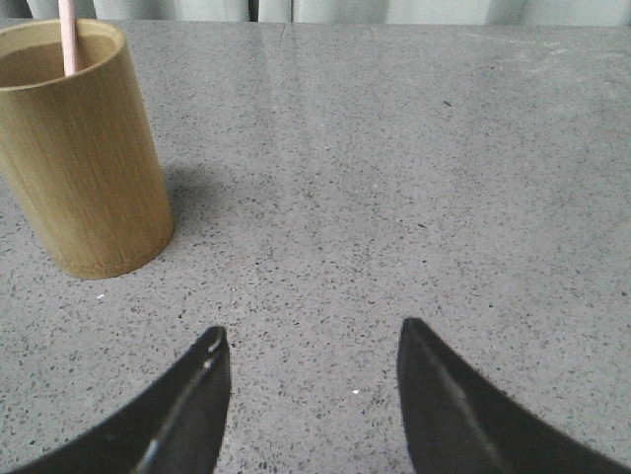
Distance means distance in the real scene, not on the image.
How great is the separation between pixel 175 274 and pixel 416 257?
0.505 feet

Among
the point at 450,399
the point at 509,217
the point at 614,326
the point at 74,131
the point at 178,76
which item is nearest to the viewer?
the point at 450,399

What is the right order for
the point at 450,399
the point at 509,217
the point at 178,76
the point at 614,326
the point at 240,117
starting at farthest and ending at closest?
the point at 178,76 > the point at 240,117 > the point at 509,217 > the point at 614,326 > the point at 450,399

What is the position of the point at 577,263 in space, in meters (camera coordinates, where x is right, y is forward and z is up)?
(0.168, 0.311, -0.024)

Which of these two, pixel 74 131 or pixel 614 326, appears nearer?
pixel 74 131

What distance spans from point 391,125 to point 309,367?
24.9cm

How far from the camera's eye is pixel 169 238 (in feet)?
1.061

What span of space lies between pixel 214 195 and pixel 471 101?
26.3 centimetres

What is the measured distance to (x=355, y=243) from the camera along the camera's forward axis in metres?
0.324

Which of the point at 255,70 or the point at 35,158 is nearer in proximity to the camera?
the point at 35,158

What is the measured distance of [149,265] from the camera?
1.015ft

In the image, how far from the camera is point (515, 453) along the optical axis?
0.210ft

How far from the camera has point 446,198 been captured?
0.357 metres

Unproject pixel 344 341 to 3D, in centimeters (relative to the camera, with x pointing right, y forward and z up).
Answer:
(1.8, 26.9, -6.4)

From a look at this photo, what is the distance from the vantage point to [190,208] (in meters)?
0.348

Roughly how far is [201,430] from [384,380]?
18.7cm

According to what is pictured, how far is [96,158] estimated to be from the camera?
0.248m

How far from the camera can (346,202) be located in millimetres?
355

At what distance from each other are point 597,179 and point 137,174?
0.332 m

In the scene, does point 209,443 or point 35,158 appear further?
point 35,158

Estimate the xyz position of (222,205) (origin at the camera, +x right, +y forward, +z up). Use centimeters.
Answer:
(-6.5, 35.1, 1.4)

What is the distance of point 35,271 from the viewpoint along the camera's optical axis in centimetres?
30.6

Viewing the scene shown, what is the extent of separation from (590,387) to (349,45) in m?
0.427
